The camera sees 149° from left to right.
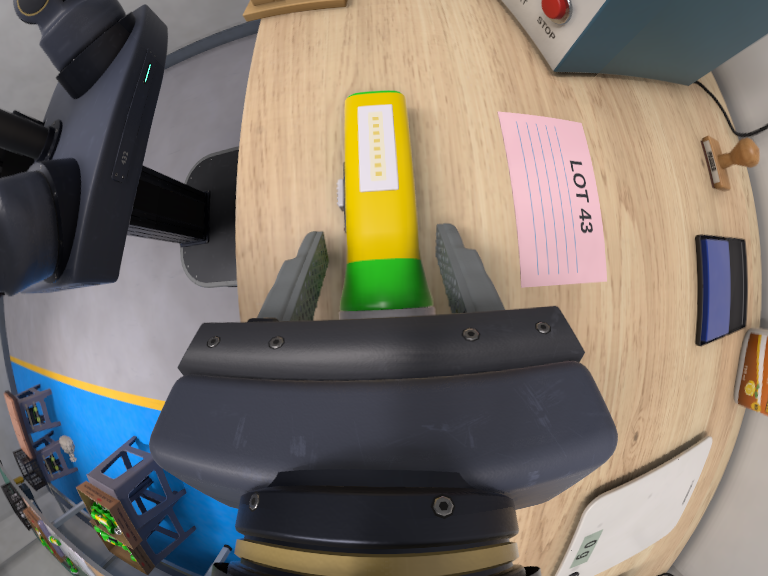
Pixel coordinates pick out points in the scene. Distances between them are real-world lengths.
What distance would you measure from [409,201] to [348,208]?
0.03 meters

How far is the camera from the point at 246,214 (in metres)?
0.18

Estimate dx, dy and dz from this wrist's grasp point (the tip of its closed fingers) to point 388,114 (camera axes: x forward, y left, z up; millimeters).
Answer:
(-15, -4, 73)

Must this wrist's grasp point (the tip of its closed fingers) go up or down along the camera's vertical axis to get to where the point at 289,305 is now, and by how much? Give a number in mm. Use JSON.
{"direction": "down", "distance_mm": 32}

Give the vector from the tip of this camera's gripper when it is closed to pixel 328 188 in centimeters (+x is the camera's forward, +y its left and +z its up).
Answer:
(2.0, 3.4, 3.9)

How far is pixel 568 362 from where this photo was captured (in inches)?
2.40

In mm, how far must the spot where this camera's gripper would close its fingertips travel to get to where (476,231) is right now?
64

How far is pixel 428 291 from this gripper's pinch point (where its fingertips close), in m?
0.04

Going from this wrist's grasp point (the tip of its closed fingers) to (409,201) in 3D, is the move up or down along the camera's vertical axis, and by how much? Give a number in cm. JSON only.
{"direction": "up", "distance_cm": 1.9}

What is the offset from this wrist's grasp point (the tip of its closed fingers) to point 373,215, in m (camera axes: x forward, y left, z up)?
(-0.017, 0.004, 0.011)

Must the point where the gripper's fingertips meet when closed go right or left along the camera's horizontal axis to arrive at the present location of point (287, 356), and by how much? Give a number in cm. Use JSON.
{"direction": "left", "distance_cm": 2.2}

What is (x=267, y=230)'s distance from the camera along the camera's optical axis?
0.18 m

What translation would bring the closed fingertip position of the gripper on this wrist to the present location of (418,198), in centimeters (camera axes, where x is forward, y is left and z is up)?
(1.8, -2.4, 3.1)

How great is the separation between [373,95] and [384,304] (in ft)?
0.40

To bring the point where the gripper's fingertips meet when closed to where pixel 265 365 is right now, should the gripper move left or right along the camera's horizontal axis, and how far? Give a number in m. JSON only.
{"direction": "left", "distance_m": 0.028}

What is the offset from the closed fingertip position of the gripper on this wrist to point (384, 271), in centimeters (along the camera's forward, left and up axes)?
(-2.4, -0.2, -1.8)

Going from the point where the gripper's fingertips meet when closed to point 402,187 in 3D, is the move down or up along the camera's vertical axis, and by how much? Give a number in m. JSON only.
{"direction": "up", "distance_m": 0.026}

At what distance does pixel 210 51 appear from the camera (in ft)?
3.55

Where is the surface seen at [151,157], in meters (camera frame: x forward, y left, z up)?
(1.108, 1.227, 0.689)

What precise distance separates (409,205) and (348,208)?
0.03 meters
